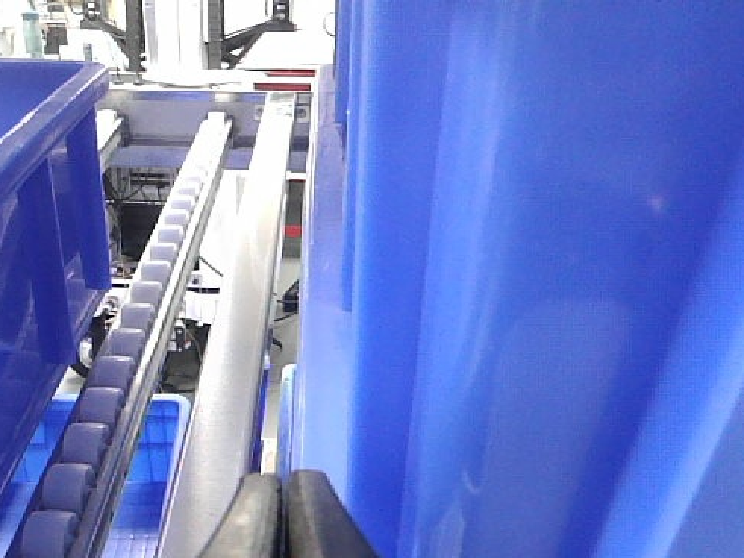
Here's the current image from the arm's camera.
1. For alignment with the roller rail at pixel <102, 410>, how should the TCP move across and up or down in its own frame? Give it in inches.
It's 3.8 inches left and 4.3 inches down.
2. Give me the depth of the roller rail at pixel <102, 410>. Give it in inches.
16.0 inches from the camera.
